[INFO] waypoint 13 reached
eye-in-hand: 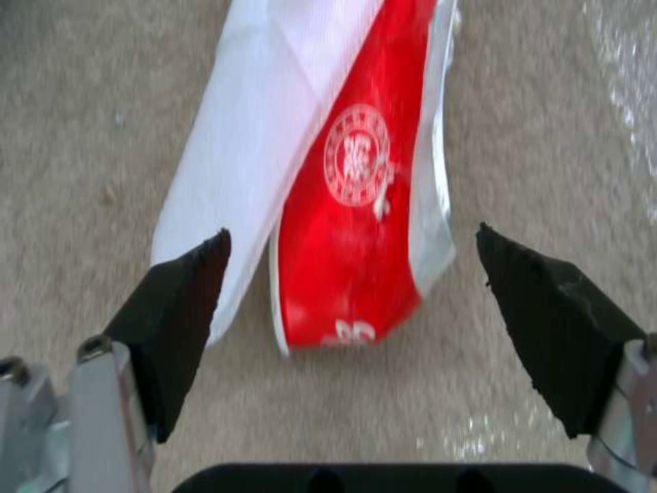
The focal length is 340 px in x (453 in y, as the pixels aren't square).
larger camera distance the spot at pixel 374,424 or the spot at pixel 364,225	the spot at pixel 374,424
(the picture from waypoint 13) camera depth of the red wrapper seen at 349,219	16.6 cm
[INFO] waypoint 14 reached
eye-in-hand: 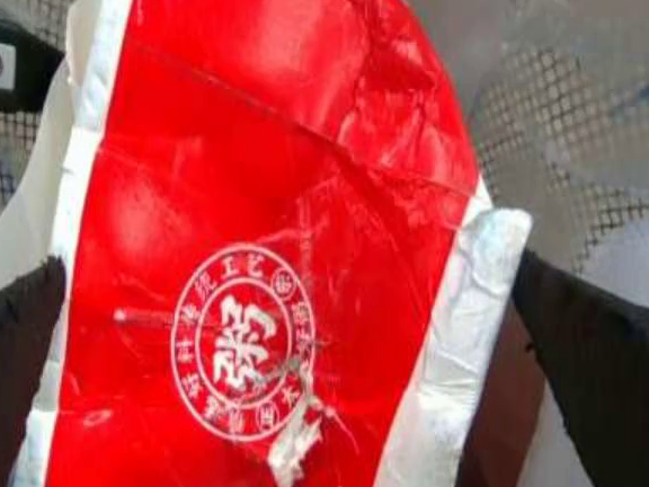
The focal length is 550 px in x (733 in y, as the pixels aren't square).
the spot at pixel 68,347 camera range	12.1 cm
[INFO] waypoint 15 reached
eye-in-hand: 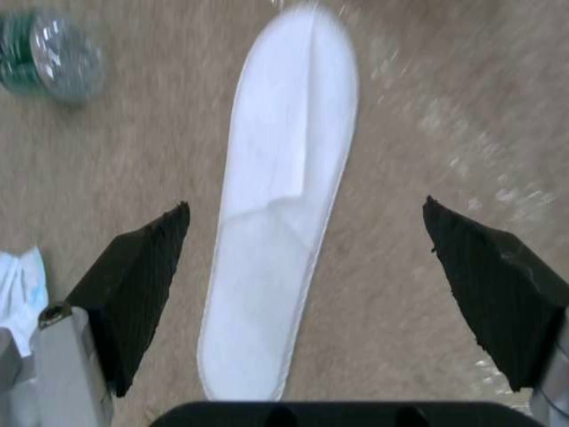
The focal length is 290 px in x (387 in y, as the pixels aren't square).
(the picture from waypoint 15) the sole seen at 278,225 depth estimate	25.5 cm
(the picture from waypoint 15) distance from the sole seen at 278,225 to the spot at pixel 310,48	12.1 cm
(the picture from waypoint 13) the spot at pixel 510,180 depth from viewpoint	19.2 cm
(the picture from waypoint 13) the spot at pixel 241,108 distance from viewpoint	18.3 cm
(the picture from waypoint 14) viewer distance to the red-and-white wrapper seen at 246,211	13.1 cm
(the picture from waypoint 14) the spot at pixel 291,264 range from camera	13.1 cm
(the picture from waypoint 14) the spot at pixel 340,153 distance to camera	13.0 cm
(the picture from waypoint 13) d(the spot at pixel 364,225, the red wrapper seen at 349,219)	0.8 cm
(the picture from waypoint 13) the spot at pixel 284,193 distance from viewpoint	17.0 cm
